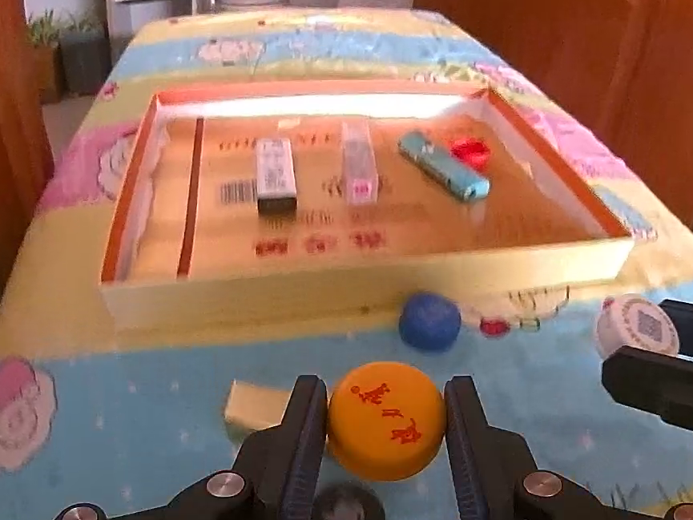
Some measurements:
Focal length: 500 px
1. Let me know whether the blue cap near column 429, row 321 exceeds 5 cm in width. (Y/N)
N
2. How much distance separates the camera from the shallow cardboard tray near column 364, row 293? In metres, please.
around 0.247 m
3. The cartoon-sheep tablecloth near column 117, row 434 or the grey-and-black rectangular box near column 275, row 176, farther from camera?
the grey-and-black rectangular box
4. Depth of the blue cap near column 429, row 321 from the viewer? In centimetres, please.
around 23.8 cm
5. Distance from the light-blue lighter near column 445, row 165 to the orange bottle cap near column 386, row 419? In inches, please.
around 10.4 in
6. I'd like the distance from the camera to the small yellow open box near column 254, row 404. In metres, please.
around 0.189 m
